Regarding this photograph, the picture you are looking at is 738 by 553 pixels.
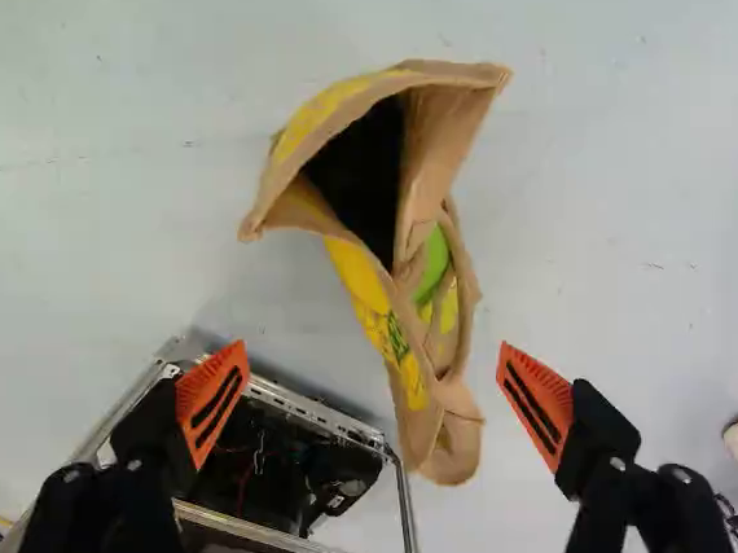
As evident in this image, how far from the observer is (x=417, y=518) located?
91.9cm

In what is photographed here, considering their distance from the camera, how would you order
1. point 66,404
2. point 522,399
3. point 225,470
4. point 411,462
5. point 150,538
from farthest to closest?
1. point 66,404
2. point 225,470
3. point 411,462
4. point 522,399
5. point 150,538

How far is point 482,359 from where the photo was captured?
2.247 ft

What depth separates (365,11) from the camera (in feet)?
1.405

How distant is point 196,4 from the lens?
1.381ft

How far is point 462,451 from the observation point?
0.410 meters

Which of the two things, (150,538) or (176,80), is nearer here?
(150,538)

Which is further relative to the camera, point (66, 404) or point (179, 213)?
point (66, 404)

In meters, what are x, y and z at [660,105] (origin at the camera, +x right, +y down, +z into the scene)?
(0.465, -0.272, 0.480)

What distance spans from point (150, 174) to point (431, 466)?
2.020 feet

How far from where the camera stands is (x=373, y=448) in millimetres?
668

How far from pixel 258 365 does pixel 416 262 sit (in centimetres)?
53.0

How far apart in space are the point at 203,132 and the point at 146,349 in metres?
0.463

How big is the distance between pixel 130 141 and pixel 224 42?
213mm

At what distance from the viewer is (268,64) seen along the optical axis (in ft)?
1.484

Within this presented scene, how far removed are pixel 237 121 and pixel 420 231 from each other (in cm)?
38.1

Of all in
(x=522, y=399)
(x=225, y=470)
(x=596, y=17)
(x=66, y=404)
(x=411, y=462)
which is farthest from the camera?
(x=66, y=404)

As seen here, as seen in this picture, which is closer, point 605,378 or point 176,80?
point 176,80

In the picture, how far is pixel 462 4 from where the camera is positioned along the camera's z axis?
426mm

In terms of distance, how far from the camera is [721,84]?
1.530 ft

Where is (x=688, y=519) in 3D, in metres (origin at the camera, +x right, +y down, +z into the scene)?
(0.093, 0.071, 0.082)

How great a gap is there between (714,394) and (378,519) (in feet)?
3.238

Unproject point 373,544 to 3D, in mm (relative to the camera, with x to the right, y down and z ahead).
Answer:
(15, 853, 952)
